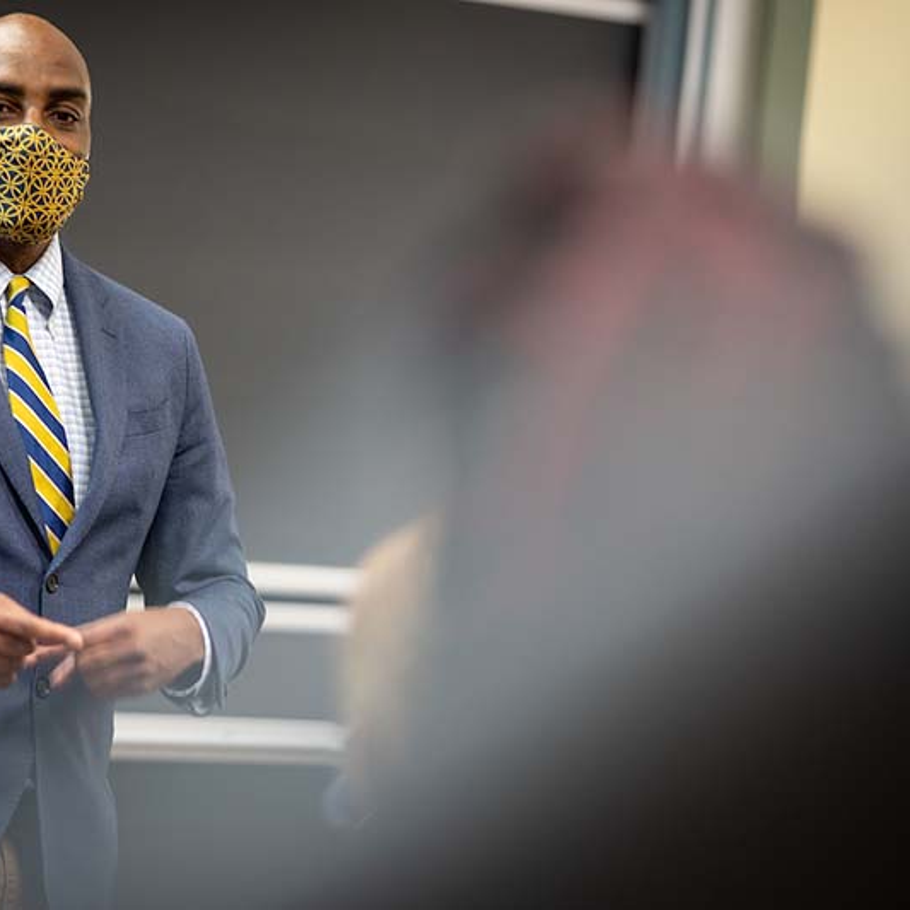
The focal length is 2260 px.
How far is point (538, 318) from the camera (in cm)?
166.6
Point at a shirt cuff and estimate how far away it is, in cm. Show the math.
Pixel: (207, 654)
Edge pixels: (192, 699), (195, 606)
Size in pixels = sqrt((195 - 192)^2 + (699 - 606)^2) = 93 px
Actual size ≈ 9.5 cm
Distance = focal length * actual size / size in pixels = 2260 * 9.5 / 93 = 230.9 cm
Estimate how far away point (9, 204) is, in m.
2.400
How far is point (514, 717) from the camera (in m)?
1.690
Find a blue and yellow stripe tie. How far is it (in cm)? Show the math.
Pixel: (38, 415)
Edge pixels: (11, 282), (58, 548)
Size in pixels = sqrt((58 - 11)^2 + (548 - 282)^2) = 270 px
Actual size ≈ 28.3 cm
Distance = focal length * actual size / size in pixels = 2260 * 28.3 / 270 = 236.9 cm
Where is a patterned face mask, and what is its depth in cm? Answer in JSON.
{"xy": [11, 180], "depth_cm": 239.8}
